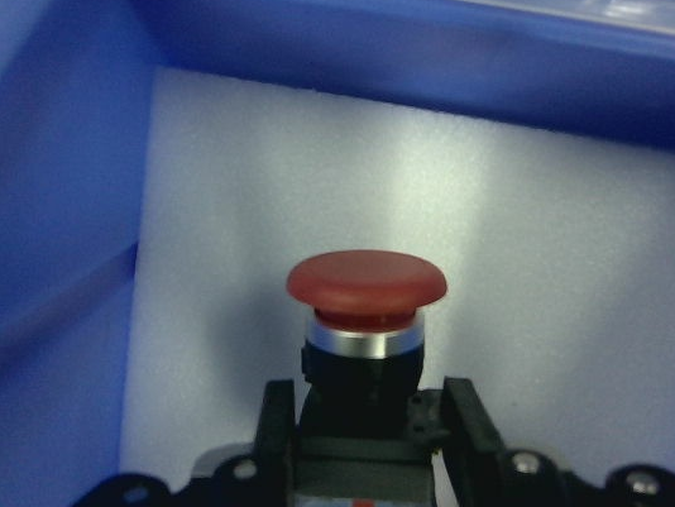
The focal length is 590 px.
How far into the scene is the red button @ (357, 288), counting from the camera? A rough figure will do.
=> 137 millimeters
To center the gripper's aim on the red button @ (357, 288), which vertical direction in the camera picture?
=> up
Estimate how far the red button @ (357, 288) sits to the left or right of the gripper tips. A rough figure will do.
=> left 4 millimeters
